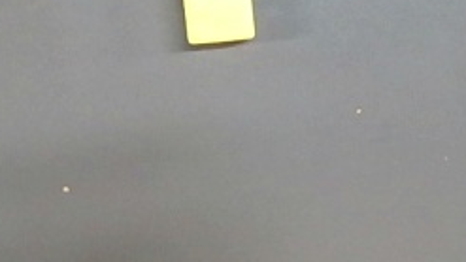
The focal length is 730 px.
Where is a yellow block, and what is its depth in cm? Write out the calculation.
Pixel: (217, 6)
Opposite edges: (181, 12), (256, 5)
Span in the image = √((256 - 181)² + (12 - 5)²) = 75 px
True span ≈ 5.5 cm
Depth = focal length × true span / span in the image = 730 × 5.5 / 75 = 53.5 cm
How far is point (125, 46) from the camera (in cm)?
58.4
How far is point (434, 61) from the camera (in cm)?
58.5
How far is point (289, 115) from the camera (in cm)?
59.3
